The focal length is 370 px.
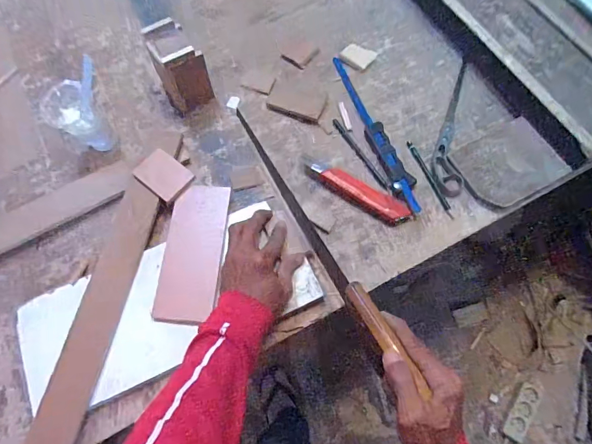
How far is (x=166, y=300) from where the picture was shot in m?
0.471

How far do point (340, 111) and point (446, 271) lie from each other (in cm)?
86.3

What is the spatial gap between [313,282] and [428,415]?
20.2cm

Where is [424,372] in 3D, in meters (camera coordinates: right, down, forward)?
(0.122, 0.144, 0.353)

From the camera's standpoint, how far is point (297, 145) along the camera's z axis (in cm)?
57.8

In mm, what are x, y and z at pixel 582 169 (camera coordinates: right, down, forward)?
(404, -74, 523)

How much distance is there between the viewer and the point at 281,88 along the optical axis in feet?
2.021

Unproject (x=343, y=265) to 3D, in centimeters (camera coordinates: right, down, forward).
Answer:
(6.4, 5.9, 50.3)

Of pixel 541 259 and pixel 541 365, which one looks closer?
pixel 541 365

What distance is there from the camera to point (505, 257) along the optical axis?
4.148 ft

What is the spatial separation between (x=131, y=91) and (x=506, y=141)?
604 millimetres

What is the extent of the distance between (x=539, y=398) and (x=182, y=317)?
112.6 centimetres

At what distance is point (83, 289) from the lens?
0.476m

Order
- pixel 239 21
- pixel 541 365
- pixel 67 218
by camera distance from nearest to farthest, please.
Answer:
pixel 67 218
pixel 239 21
pixel 541 365

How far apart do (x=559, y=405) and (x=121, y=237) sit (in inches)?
50.05

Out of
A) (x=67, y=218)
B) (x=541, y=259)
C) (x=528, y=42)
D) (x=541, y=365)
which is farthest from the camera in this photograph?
(x=541, y=259)

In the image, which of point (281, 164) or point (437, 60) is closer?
point (281, 164)

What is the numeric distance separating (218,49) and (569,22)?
613 mm

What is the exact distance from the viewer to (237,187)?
0.556 metres

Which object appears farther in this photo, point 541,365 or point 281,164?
point 541,365

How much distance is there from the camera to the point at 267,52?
650 millimetres

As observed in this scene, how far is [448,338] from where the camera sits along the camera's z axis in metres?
1.201

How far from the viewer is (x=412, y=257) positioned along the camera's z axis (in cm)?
51.0
